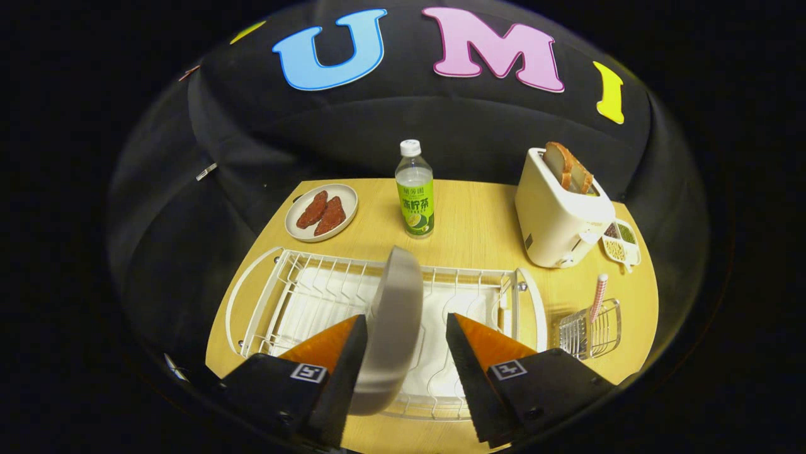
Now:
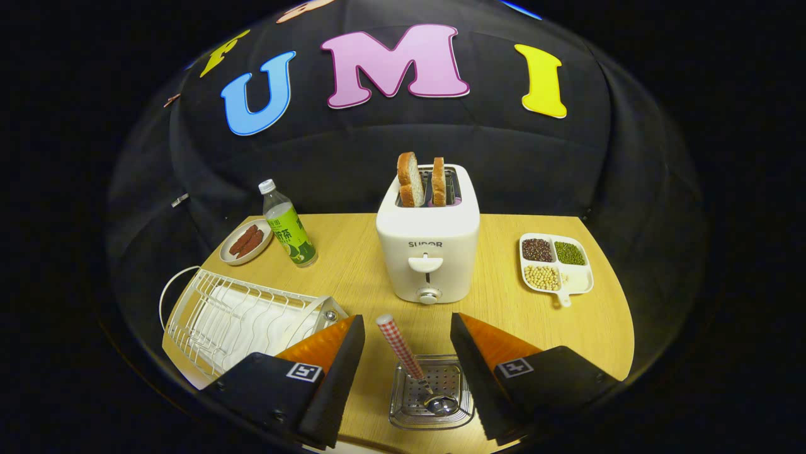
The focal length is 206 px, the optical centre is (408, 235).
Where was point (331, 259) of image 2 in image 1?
[450, 230]
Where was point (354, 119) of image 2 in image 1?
[459, 89]
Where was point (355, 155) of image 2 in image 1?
[455, 124]
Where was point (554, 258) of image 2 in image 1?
[619, 236]
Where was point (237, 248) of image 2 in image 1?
[309, 221]
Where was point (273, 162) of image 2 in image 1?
[347, 122]
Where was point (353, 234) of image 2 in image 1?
[461, 203]
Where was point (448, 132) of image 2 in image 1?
[542, 118]
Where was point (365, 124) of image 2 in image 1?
[471, 96]
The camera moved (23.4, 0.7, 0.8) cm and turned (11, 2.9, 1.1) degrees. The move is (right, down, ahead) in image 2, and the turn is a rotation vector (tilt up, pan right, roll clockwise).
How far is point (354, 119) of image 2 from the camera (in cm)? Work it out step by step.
Same point in image 1: (459, 89)
Lens distortion: too large to triangulate
Depth ~ 42.9 cm
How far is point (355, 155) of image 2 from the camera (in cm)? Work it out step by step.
Same point in image 1: (455, 124)
Lens distortion: too large to triangulate
Depth ~ 50.2 cm
